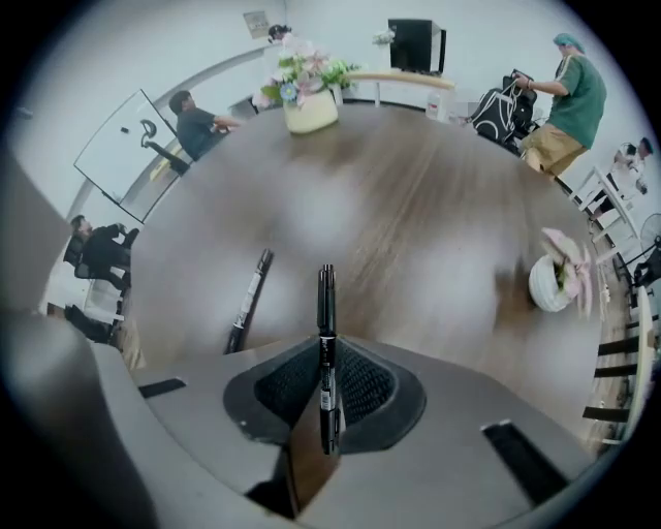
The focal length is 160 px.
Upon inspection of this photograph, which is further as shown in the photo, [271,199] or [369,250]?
[271,199]

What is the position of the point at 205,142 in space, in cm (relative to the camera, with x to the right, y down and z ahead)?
(-114.9, -110.6, 99.5)

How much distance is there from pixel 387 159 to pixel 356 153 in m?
0.056

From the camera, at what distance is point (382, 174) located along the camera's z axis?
21.3cm

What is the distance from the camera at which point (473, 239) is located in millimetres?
150

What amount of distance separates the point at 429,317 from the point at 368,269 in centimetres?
7.8

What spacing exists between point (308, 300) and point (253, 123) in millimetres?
710

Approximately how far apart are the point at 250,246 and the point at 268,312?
9.7 centimetres

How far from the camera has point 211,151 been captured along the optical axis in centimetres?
44.1

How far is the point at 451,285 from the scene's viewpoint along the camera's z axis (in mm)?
137

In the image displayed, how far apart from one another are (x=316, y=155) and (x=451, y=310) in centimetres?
31.7

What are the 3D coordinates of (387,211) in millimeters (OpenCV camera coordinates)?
(74, -63, 185)

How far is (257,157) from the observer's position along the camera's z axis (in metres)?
0.307

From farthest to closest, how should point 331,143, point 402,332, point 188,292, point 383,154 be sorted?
point 331,143
point 383,154
point 188,292
point 402,332

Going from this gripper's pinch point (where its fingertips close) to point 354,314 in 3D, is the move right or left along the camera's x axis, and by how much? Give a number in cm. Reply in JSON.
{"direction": "right", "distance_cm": 3.2}

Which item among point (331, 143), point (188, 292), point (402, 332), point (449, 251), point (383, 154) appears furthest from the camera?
point (331, 143)

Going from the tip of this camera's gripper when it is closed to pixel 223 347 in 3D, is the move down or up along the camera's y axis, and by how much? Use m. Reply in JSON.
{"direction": "down", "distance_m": 0.051}

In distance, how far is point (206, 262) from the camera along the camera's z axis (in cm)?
20.9

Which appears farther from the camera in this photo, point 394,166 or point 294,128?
point 294,128

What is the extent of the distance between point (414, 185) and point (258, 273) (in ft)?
0.794

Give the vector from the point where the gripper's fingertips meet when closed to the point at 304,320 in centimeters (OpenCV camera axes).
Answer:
(-1.8, 0.7, 4.5)

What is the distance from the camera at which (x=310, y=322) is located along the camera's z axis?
0.491ft

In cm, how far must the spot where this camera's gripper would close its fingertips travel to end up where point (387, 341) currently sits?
6.9

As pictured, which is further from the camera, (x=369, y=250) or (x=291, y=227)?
(x=291, y=227)

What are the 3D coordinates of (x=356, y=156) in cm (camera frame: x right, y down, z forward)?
(4.8, -18.3, 23.9)

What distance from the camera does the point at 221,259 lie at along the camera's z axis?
204 mm

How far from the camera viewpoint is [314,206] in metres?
0.208
